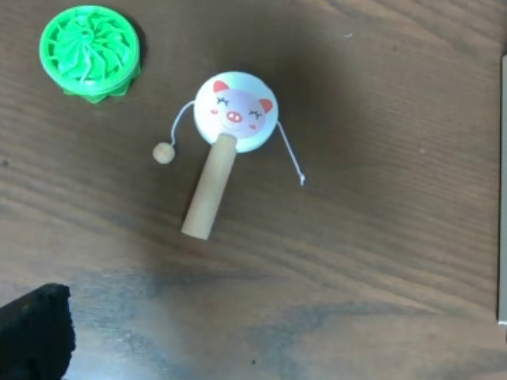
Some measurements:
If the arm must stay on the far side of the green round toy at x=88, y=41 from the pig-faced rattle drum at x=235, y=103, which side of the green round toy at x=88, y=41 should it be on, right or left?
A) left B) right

A

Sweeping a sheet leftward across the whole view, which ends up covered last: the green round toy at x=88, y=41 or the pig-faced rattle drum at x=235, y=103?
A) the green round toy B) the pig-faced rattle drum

A

